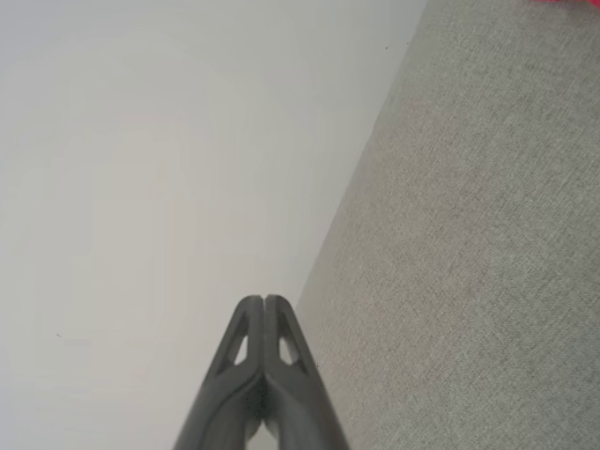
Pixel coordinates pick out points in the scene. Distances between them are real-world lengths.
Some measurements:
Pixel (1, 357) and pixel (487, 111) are 78 cm apart.
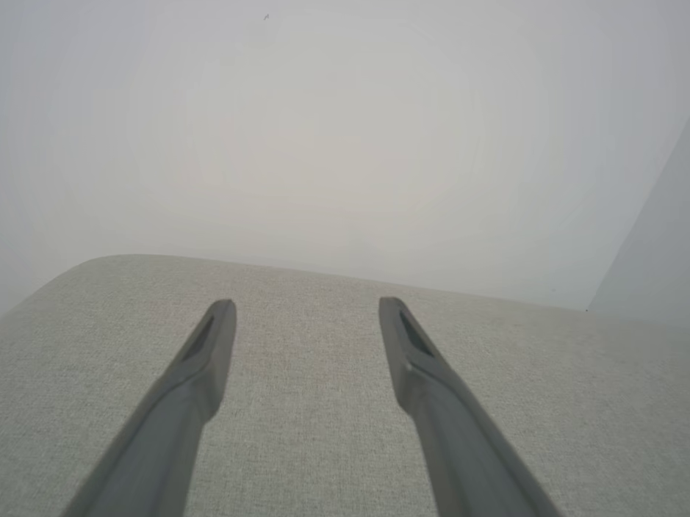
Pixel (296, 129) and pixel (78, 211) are 45 cm apart.
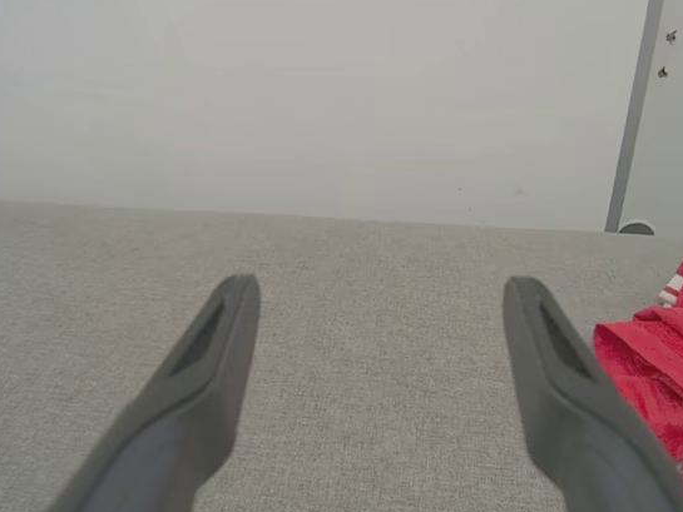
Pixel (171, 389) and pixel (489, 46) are 59 cm apart.
